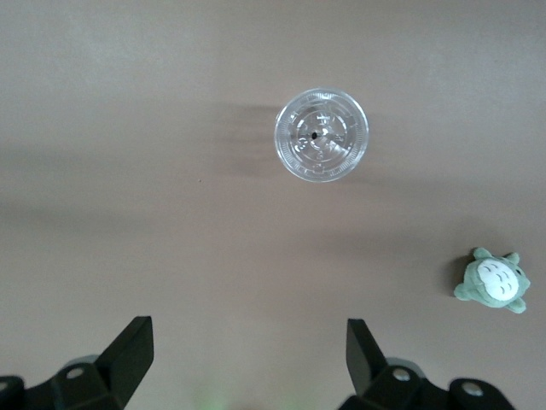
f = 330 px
Operator: What's the distance from my viewpoint to the plush at pixel (492, 281)? Answer in a sentence.
Robot: From the lens, the plush at pixel (492, 281) is about 49.2cm away.
Operator: Point (496, 372): how much farther than point (527, 33)? Answer in a sentence.
Robot: Taking point (527, 33) as the reference, point (496, 372) is farther away by 17.9cm.
Operator: Point (171, 259) or point (86, 72): which one is nearer the camera? Answer in a sentence.
Robot: In the comparison between point (171, 259) and point (86, 72), the closer to the camera is point (86, 72).
Operator: I want to know how far point (169, 227) is from the camera. Answer in a sentence.
Robot: The camera is separated from point (169, 227) by 52.7cm.
Operator: What's the z-distance of point (500, 76) from the camera? Answer in a sentence.
Robot: The range from the camera to point (500, 76) is 46.2cm.
Operator: Can you estimate how far point (527, 33) is from the plush at pixel (492, 281)? Answer in a sentence.
Robot: distance from the plush at pixel (492, 281) to point (527, 33) is roughly 35.1cm
